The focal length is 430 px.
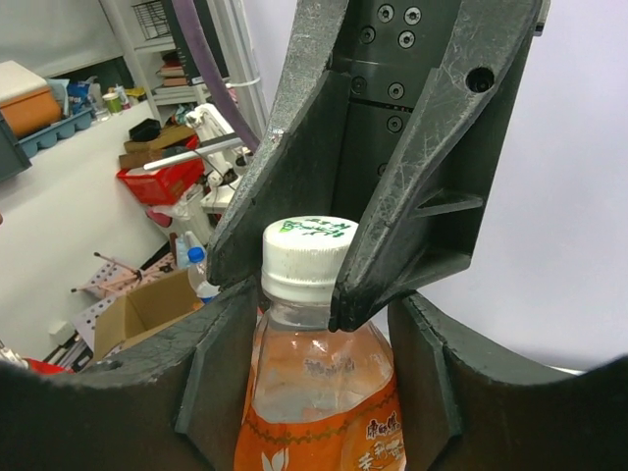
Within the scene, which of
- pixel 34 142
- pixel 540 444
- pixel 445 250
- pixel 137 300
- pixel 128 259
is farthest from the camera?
pixel 128 259

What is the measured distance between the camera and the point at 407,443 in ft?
0.369

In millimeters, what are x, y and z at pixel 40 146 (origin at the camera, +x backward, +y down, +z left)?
(-2149, -440, 1353)

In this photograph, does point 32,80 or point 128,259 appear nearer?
point 32,80

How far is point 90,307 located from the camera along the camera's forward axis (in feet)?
7.473

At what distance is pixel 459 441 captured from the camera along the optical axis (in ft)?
0.224

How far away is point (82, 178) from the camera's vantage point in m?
2.325

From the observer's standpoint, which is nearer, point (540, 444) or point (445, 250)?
point (540, 444)

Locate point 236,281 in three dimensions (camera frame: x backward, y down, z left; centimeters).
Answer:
(-13.4, 1.4, 2.4)

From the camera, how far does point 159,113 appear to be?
9.075 feet

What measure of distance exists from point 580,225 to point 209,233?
2.486 meters

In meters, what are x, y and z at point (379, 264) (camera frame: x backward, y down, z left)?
(-0.115, 0.008, -0.018)

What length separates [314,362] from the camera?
0.113m

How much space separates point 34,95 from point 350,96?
2498 millimetres

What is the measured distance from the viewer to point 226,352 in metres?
0.102

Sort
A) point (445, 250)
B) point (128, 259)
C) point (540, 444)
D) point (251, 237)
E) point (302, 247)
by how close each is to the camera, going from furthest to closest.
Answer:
point (128, 259), point (445, 250), point (251, 237), point (302, 247), point (540, 444)

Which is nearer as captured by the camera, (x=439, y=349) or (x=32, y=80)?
(x=439, y=349)

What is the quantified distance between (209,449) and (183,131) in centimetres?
273.5

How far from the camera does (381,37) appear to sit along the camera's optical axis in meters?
0.141

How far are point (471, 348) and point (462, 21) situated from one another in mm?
92

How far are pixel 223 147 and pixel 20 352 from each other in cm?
180.7

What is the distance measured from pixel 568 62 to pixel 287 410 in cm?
52.8

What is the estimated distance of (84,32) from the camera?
2.514m
